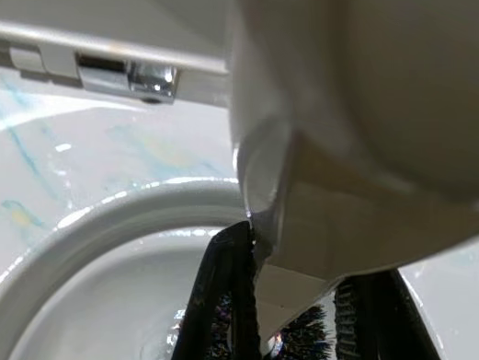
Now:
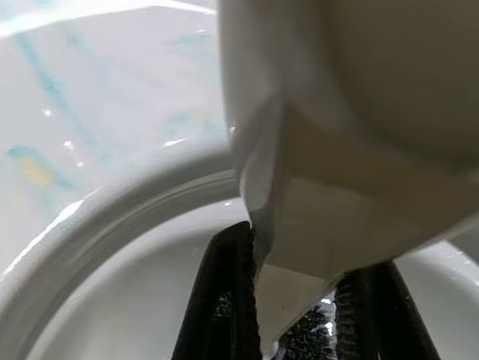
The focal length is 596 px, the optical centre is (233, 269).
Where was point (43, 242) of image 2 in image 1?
[24, 261]
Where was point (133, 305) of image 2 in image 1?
[95, 309]
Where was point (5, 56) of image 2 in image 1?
[1, 143]
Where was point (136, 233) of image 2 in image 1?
[91, 256]
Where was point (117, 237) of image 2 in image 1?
[77, 258]
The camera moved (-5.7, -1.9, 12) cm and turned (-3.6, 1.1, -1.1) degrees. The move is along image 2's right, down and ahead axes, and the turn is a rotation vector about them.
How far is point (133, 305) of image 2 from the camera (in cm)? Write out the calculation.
Same point in image 1: (95, 309)
Lens distortion: small
Corrected for the turn = (95, 309) rotated by (3.6, -1.1, 1.1) degrees = (83, 269)
Shift in x = 83 − 133 = -50 px
Pixels from centre = 83 − 233 = -150 px
Depth = (focal length × move right − pixels from centre × move ahead) ÷ shift = (596 × (-5.7) − (-150) × 12) ÷ (-50) = (-3397.2 − (-1800)) ÷ (-50) = -1597.2 ÷ (-50) = 31.9 cm
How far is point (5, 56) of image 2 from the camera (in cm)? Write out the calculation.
Same point in image 1: (1, 143)
Lens distortion: small
Corrected for the turn = (1, 143) rotated by (3.6, -1.1, 1.1) degrees = (-13, 97)
Shift in y = 97 − 56 = 41 px
Pixels from centre = 97 − 269 = -172 px
Depth = (focal length × move down − pixels from centre × move ahead) ÷ shift = (596 × (-1.9) − (-172) × 12) ÷ 41 = (-1132.4 − (-2064)) ÷ 41 = 931.6 ÷ 41 = 22.7 cm
